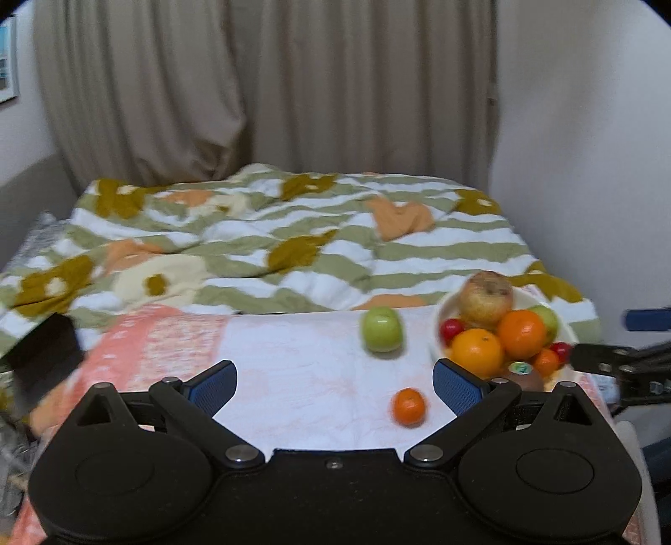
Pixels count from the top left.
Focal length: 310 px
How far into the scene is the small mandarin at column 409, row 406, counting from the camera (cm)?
27.6 cm
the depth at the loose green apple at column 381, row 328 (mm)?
336 mm
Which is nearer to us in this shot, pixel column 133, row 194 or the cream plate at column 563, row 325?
The cream plate at column 563, row 325
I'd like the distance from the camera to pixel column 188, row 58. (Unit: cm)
88.2 cm
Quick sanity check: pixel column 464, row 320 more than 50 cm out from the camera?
Nope
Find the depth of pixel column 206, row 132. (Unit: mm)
1101 mm
